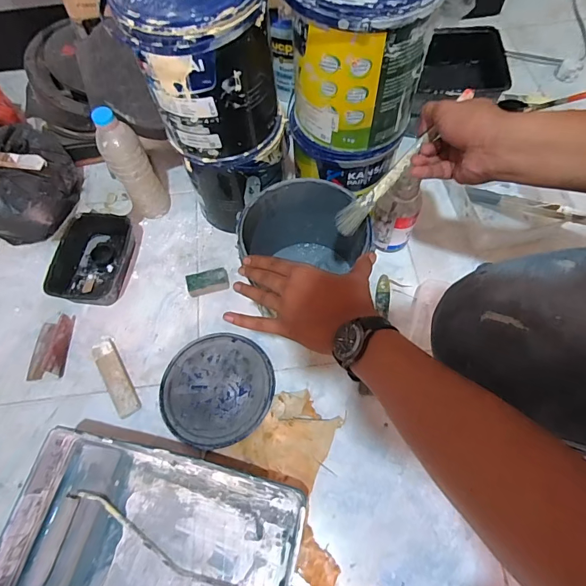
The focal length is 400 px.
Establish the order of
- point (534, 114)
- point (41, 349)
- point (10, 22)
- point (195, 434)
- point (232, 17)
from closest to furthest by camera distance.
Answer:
point (534, 114)
point (232, 17)
point (195, 434)
point (41, 349)
point (10, 22)

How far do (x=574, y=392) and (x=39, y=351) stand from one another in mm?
724

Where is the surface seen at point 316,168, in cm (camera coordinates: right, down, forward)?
(3.7, -19.8, 62.9)

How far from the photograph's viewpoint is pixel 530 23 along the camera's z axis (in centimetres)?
98.6

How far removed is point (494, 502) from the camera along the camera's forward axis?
221 mm

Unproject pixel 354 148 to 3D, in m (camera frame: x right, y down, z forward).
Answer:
(0.090, -0.212, 0.581)

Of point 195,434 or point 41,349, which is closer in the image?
point 195,434

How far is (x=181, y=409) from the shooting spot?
61.5 centimetres

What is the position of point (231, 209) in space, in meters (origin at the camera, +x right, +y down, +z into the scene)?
(-0.108, -0.146, 0.697)

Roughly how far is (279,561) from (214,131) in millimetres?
566

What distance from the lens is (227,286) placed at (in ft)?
2.325

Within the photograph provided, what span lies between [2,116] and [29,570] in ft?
2.709

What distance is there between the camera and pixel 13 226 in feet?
2.412

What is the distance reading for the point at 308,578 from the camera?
520 mm

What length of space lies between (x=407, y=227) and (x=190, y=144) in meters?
0.364

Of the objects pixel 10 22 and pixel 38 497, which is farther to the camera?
pixel 10 22

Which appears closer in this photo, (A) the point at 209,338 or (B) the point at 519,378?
(B) the point at 519,378

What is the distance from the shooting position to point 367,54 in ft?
1.489

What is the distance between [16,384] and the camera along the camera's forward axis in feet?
2.126

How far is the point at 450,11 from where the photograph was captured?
0.898 metres

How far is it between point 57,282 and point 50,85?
393 millimetres

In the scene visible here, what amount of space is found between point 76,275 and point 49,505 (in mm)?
374

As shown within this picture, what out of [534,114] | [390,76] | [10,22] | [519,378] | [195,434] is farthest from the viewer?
[10,22]
